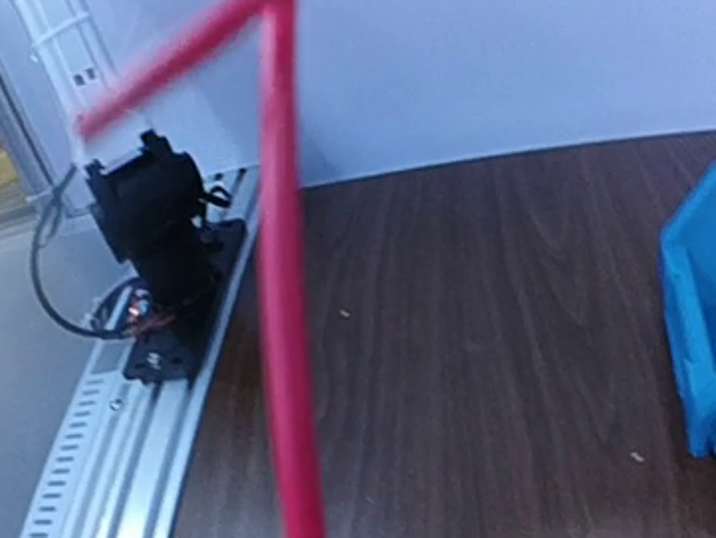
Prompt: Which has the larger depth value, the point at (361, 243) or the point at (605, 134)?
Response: The point at (605, 134)

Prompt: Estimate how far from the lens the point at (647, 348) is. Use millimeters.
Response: 407 mm

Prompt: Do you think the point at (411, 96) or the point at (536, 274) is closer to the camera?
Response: The point at (536, 274)

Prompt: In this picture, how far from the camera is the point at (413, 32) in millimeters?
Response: 626 mm

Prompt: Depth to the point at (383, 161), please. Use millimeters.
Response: 711 mm

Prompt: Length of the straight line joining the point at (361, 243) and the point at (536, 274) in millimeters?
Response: 159 mm

